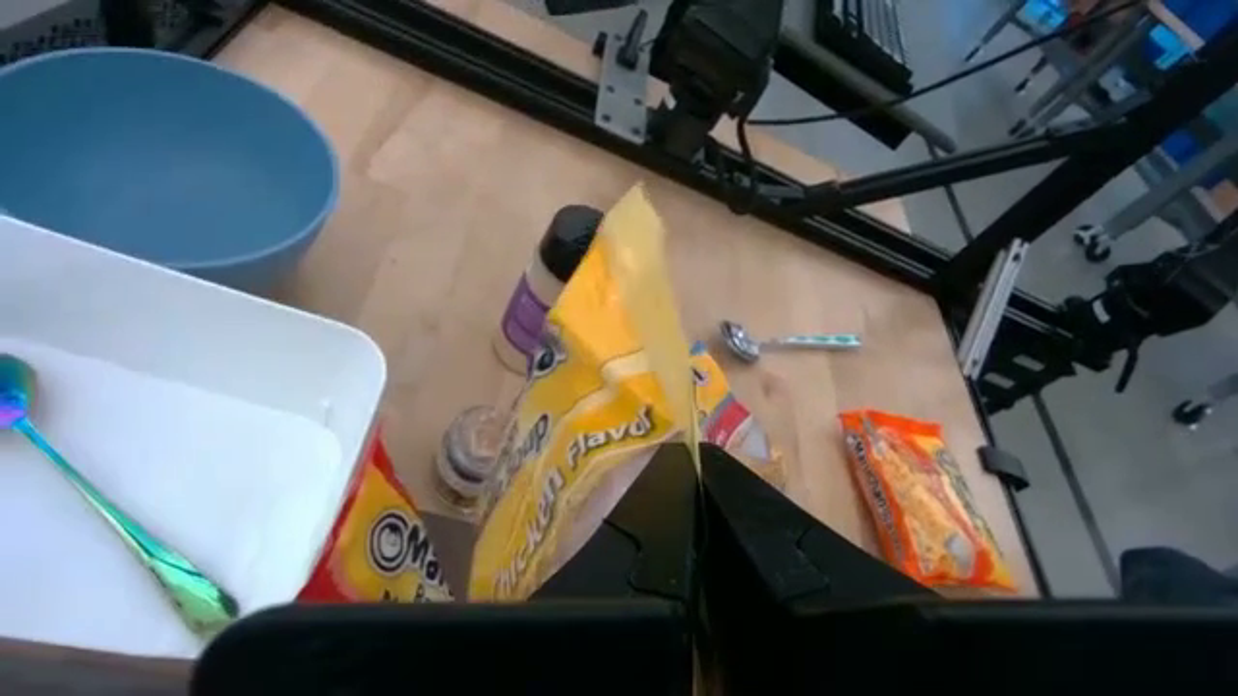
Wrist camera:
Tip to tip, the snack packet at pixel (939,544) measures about 13.9 cm.
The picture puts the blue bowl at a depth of 34.5 cm.
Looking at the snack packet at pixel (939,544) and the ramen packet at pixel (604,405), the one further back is the snack packet.
